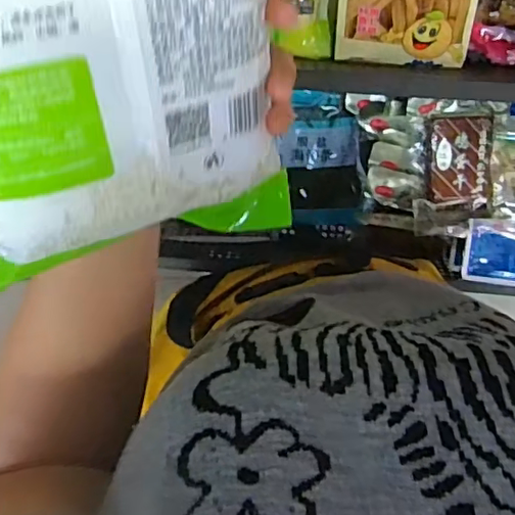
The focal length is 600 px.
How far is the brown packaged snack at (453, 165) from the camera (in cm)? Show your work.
Edge pixels: (448, 113), (447, 234)
Actual size ≈ 14.2 cm
Size in pixels = √((448 - 447)² + (234 - 113)²) = 121 px
Depth = focal length · actual size / size in pixels = 600 · 14.2 / 121 = 70.4 cm
